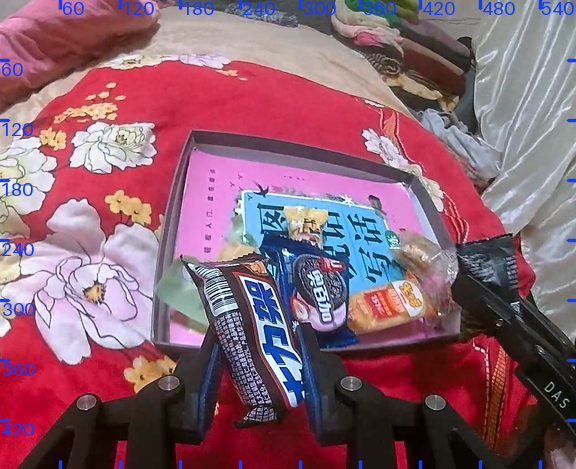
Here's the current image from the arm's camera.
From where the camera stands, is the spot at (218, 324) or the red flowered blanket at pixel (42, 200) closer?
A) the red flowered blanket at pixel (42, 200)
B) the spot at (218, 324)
B

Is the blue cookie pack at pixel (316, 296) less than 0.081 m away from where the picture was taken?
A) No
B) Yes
A

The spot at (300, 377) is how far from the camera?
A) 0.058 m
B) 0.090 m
B

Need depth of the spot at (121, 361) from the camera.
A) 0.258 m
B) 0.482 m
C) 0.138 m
C

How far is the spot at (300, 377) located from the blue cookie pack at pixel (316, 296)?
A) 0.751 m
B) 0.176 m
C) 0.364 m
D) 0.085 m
D

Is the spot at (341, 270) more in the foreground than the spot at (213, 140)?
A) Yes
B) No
A

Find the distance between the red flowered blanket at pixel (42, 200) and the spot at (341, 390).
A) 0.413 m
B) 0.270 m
B

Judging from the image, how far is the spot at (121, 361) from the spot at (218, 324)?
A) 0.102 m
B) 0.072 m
A

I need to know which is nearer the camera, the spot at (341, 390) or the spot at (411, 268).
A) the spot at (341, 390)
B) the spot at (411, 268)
A

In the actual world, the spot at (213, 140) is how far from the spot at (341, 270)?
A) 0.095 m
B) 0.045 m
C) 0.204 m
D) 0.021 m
C

